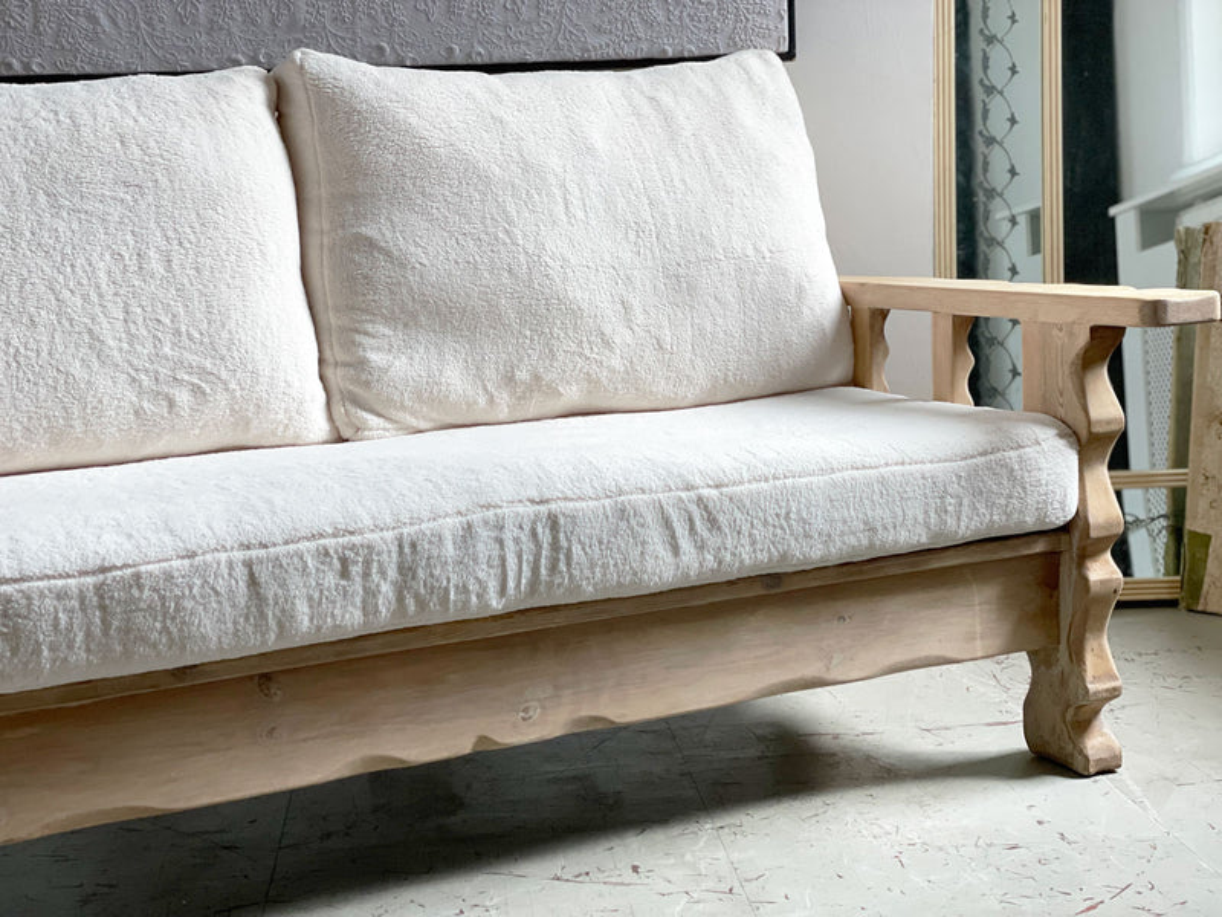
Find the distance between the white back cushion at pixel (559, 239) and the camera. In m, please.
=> Its depth is about 2.542 m.
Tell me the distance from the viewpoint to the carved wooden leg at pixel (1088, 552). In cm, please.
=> The carved wooden leg at pixel (1088, 552) sits about 237.4 cm away.
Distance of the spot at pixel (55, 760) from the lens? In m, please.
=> I'd say 2.013 m.
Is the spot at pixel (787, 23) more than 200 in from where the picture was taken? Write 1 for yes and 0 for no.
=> 0
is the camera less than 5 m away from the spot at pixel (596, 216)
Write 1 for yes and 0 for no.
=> 1
